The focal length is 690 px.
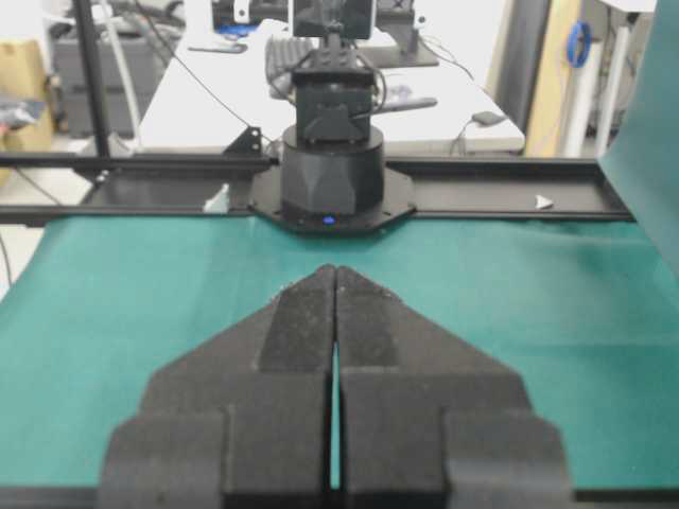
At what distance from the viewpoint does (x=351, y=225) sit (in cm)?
77.0

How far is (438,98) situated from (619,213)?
58.8 centimetres

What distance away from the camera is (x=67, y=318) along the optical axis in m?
0.631

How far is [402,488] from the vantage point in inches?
3.17

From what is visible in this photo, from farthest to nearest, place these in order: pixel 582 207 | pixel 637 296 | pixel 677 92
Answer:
pixel 582 207 > pixel 637 296 > pixel 677 92

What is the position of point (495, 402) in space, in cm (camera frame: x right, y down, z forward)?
(2.0, 1.7, 8.7)

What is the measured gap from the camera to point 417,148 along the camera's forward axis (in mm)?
1159

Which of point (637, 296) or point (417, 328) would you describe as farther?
point (637, 296)

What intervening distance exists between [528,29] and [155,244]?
1820 mm

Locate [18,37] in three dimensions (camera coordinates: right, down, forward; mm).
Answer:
(-1492, -1071, 3241)

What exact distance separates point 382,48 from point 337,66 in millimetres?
858

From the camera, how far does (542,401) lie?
553 mm

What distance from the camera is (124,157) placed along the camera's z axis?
94.1 centimetres

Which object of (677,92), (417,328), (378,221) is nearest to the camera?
(417,328)

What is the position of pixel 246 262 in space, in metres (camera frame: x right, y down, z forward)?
(-0.093, -0.003, 0.723)

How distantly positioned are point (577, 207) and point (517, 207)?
7.7 cm

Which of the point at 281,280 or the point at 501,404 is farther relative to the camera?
the point at 281,280

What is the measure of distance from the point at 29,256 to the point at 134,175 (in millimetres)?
191

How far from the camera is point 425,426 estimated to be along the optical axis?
8.2 centimetres

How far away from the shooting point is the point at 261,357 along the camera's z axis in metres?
0.100

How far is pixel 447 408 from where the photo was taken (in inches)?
3.39

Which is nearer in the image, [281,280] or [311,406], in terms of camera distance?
[311,406]

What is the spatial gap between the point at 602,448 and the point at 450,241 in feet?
1.041
